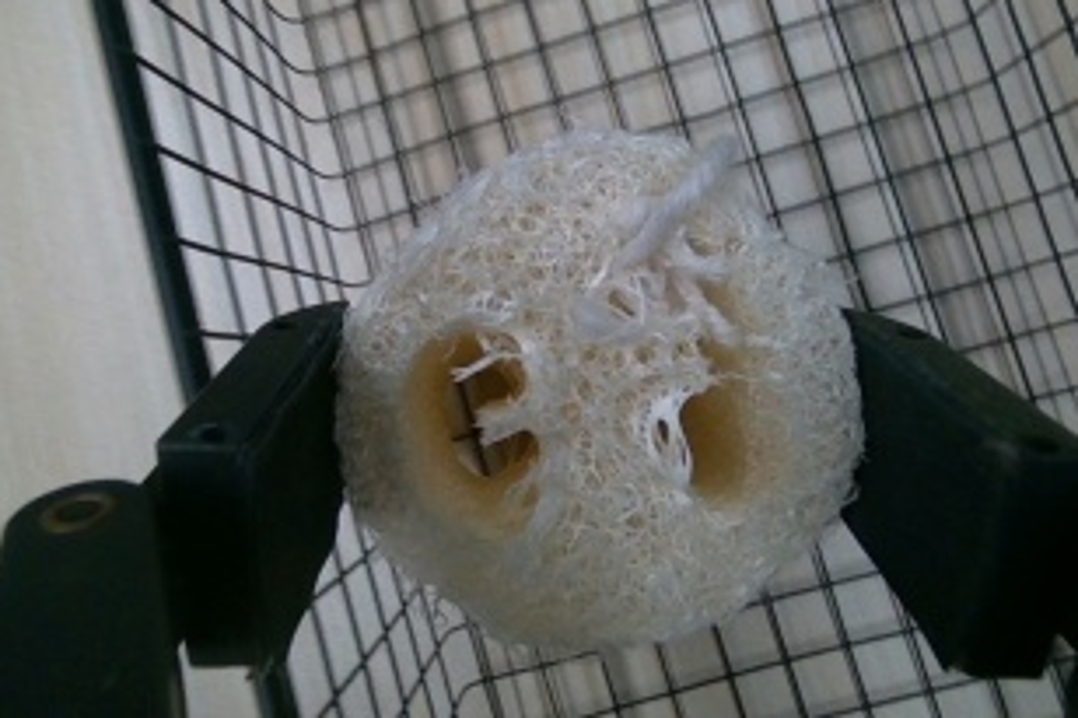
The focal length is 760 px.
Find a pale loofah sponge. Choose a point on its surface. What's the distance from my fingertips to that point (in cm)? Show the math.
Where the fingertips would meet: at (570, 341), depth ≈ 11.2 cm
Pale loofah sponge: at (600, 404), depth ≈ 7.2 cm
Ahead = object depth - fingertip depth = 7.2 - 11.2 = -4.0 cm
Right of the fingertips ≈ 0.0 cm
Down from the fingertips ≈ 0.4 cm
Total distance = √(ahead² + right² + down²) = √((-4.0)² + 0.0² + 0.4²) = 4.0 cm
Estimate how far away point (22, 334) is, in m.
0.187
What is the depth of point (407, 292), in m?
0.074
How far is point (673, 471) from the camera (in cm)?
7.3
